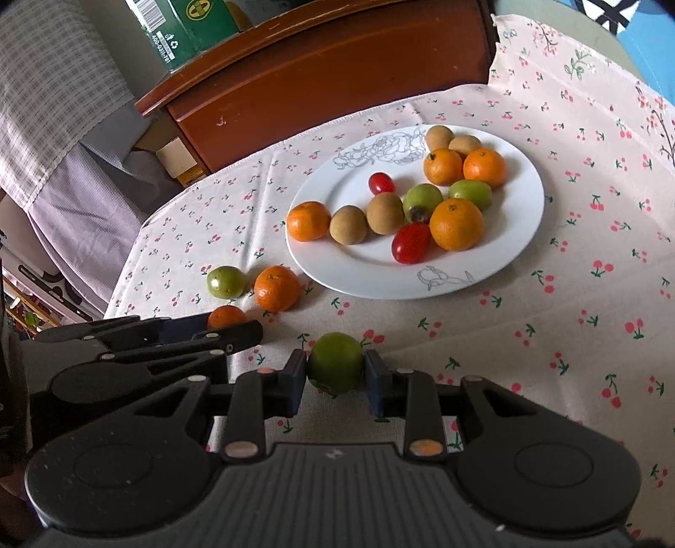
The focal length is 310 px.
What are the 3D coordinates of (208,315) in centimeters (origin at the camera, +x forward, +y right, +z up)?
(21.1, -9.0, -2.2)

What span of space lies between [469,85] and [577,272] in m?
0.290

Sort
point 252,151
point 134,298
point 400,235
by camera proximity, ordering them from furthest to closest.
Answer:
point 252,151 > point 134,298 > point 400,235

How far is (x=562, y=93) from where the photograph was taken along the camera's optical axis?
197 mm

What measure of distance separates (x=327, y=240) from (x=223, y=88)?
10.66 inches

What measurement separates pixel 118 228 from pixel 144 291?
13.09 inches

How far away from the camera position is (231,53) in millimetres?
278

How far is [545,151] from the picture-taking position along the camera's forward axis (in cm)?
21.6

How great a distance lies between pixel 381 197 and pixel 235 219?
183 mm

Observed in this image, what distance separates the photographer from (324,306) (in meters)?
0.208

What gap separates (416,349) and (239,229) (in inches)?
8.78

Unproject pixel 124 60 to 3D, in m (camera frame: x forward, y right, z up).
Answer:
(0.512, -0.538, 0.572)

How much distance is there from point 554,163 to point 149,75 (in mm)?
899

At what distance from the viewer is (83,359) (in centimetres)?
12.0

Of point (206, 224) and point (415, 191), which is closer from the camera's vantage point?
point (415, 191)

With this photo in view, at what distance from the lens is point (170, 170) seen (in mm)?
537

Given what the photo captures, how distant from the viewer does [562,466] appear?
4.2 cm

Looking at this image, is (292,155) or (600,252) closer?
(600,252)

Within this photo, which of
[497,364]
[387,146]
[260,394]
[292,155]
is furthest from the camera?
[292,155]

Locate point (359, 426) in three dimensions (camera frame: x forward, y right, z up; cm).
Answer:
(15.0, 1.3, -7.4)

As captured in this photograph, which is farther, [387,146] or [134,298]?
[134,298]

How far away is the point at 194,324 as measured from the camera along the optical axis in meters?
0.201

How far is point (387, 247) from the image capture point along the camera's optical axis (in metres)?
0.211
